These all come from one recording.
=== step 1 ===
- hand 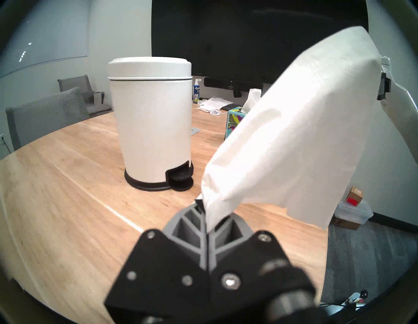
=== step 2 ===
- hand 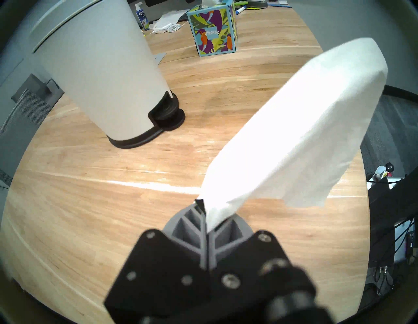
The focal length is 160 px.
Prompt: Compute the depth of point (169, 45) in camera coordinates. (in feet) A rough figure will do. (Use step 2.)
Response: 2 feet.

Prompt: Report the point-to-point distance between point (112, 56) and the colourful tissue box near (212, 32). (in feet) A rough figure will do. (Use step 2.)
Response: 1 foot.

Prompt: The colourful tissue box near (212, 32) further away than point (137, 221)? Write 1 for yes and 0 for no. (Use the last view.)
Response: 1

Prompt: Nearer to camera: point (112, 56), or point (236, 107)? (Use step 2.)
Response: Point (112, 56).

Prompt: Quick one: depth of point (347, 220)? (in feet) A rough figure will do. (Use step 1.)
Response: 4 feet.

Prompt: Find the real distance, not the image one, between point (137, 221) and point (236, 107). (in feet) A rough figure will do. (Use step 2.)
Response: 1 foot.

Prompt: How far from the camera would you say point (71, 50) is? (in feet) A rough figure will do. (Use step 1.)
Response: 5 feet.

